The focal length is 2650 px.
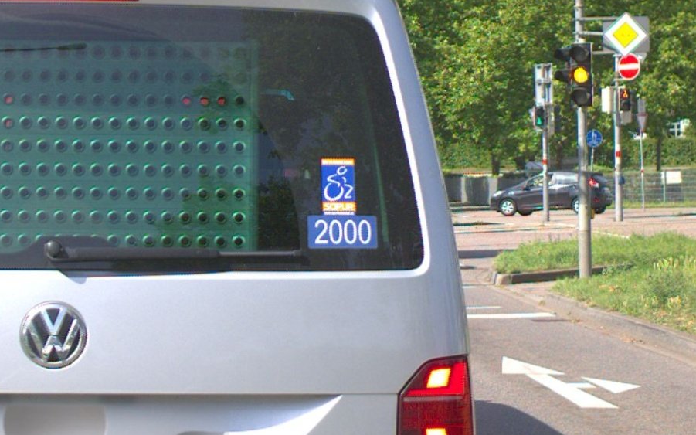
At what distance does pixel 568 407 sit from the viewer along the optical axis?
56.9 ft

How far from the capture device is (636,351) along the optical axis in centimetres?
2324

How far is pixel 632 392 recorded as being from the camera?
18832 mm

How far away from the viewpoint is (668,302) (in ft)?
87.3

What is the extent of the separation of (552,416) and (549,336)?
848cm

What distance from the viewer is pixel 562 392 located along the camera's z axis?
61.5 ft

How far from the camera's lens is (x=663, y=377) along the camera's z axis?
804 inches

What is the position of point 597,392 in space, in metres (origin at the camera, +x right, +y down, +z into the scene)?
(1.76, 1.23, 18.81)

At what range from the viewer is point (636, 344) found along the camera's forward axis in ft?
79.3

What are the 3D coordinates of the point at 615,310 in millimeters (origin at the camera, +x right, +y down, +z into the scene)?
(2778, 964, 27713)

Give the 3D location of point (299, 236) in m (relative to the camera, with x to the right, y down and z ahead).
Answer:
(-0.10, 0.04, 5.47)

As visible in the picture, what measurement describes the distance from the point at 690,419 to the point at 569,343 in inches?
293

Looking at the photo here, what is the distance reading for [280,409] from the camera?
17.7ft

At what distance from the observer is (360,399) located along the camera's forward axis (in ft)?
17.7
